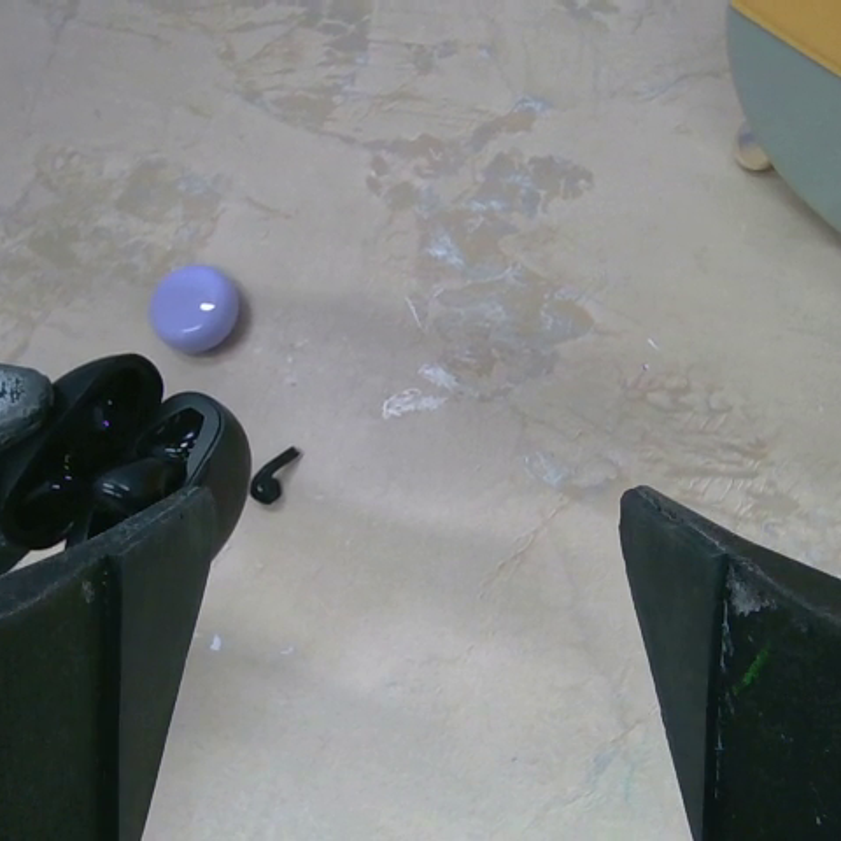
Q: Taking the lavender puck as zero, is the gripper's sideways error toward the camera's left or right?
A: right
Q: If the case at pixel 113,452 were pushed sideways toward the image's nearest edge, would it go left or right?
A: left
